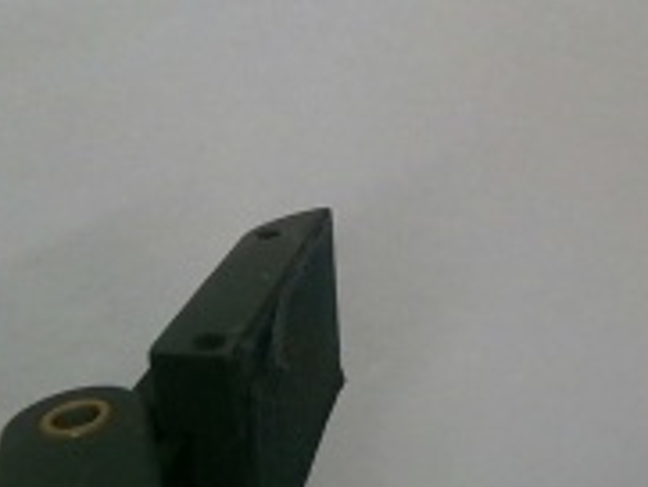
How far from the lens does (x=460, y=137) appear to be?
7.88 inches

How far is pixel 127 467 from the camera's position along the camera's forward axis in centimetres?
6.6

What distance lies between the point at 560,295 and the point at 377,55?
79mm

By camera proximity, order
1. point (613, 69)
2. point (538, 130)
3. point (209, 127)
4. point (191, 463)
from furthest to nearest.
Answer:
point (613, 69)
point (538, 130)
point (209, 127)
point (191, 463)

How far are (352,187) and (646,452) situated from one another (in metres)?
0.09

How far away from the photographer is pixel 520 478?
0.523 ft

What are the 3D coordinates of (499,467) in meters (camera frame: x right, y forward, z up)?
(0.037, 0.160, -0.047)

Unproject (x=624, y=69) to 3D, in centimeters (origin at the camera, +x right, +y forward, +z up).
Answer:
(9.5, 23.4, 5.5)

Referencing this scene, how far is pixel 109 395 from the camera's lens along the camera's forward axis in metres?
0.08

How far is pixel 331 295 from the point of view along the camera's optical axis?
0.10m

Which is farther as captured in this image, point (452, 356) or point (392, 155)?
point (392, 155)

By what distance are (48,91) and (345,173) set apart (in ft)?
0.21

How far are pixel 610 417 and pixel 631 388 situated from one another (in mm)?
11

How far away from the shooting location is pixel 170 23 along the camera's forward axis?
19.2 centimetres

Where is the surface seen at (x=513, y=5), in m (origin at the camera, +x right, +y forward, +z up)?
(0.058, 0.232, 0.073)

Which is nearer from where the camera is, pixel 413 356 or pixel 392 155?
pixel 413 356

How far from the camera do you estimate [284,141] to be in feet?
0.60

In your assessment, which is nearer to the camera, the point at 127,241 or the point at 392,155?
the point at 127,241

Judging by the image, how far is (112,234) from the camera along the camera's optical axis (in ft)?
0.53

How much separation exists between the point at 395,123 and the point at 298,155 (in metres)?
0.03

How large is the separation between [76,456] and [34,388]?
0.272 ft

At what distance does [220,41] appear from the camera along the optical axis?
19.3cm

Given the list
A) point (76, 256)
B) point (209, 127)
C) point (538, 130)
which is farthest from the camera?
point (538, 130)
